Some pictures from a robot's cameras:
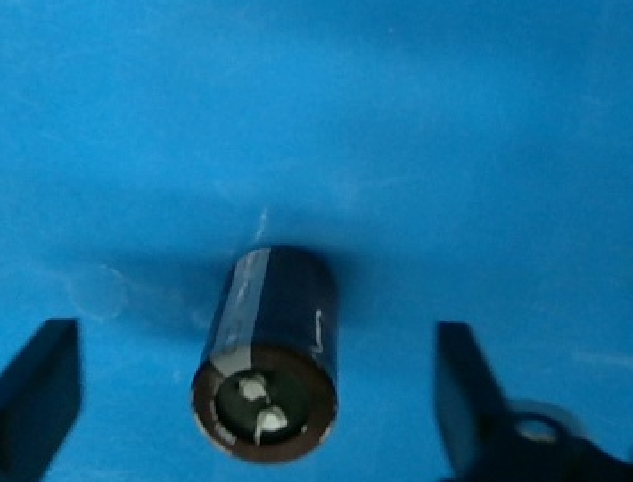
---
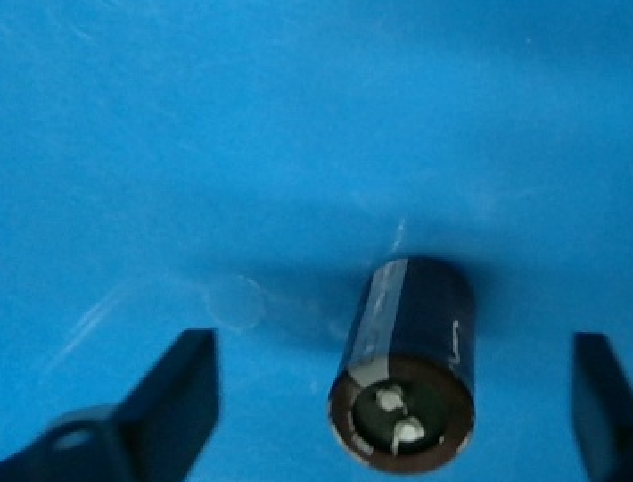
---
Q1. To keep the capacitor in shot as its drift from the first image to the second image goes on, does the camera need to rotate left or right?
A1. right

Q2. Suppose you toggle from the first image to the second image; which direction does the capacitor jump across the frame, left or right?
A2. right

